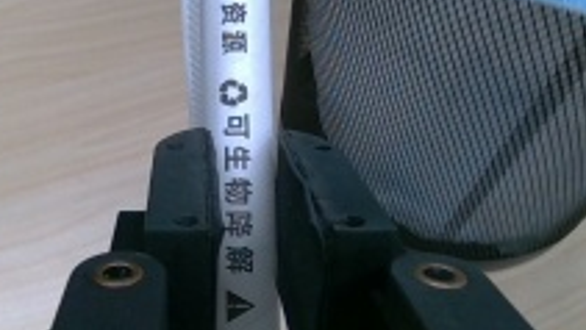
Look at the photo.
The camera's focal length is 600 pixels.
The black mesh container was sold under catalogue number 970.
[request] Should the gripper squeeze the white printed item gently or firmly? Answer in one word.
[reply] Gently
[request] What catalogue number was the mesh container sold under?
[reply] The mesh container was sold under catalogue number 970.
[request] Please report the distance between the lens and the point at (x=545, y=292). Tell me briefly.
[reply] Approximately 34.9cm.
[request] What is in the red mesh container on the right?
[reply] The mesh container is black, not red.
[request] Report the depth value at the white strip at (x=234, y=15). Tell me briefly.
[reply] About 10.6cm.
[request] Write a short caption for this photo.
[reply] Gripper around a white printed item
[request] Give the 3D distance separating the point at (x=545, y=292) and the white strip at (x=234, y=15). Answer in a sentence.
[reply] It comes to 29.7cm.
